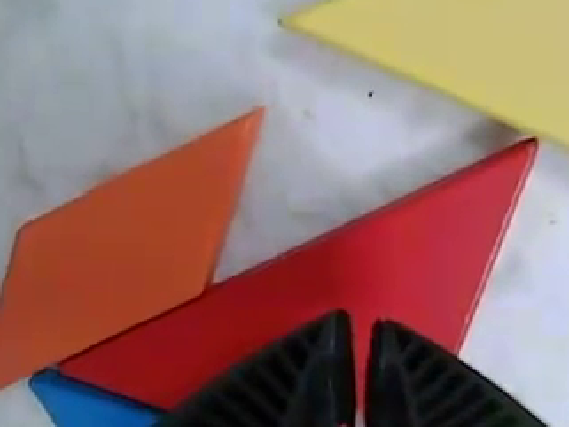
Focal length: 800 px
**Depth reading at the spot at pixel 16,286, in inches? Leave out the unit.**
6.2

**The spot at pixel 178,282 — depth, in inches? Leave out the unit.**
5.9

**the camera and the spot at pixel 45,162 more than 3 inches apart?**
yep

**Depth estimate for the spot at pixel 286,7, please. Answer in inches. Leave out the unit.**
5.6

**What's the range from the camera to the spot at pixel 474,140, in inches? Leave out the unit.**
5.6

**The spot at pixel 142,273 is how far from the camera, in inches? Leave out the unit.**
5.9

**Can you tell if the spot at pixel 467,197 is more than 3 inches away from the camera?**
yep

